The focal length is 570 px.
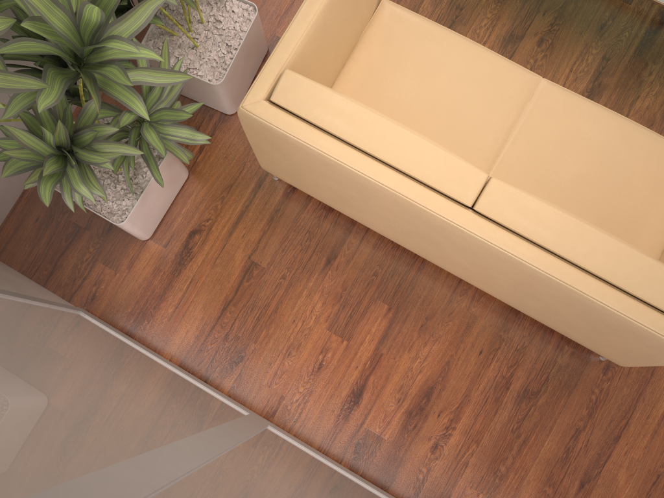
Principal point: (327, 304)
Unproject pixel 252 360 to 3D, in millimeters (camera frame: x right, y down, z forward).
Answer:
(-356, 266, 2706)

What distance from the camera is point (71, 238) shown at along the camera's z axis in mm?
2826

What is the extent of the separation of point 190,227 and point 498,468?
1837 millimetres

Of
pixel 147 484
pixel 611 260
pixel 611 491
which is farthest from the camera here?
pixel 611 491

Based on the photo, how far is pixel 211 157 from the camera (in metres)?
2.84

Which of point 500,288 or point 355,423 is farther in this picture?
point 355,423

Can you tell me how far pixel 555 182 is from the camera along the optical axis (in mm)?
2309

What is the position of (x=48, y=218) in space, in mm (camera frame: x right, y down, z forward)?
(-1386, -426, 2845)

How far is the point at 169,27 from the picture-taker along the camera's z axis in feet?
8.59

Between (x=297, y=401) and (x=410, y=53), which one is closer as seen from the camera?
(x=410, y=53)

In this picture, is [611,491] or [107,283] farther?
[107,283]

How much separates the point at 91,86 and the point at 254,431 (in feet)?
4.36

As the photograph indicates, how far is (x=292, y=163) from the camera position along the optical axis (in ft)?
7.43

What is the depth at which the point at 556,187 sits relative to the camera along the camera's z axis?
231 centimetres

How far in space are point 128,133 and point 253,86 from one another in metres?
0.71

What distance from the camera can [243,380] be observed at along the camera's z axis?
2697 millimetres

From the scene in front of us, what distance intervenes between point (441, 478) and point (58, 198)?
229cm

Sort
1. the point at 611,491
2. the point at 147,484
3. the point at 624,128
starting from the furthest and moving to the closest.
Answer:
the point at 611,491 → the point at 624,128 → the point at 147,484

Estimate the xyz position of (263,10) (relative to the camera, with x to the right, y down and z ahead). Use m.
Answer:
(-0.33, -1.50, 2.92)

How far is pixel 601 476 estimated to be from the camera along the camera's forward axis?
2561 millimetres

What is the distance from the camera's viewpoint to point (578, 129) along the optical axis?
7.62 ft

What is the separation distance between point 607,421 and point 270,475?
5.46 ft

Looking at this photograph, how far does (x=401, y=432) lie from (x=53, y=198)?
6.74 feet
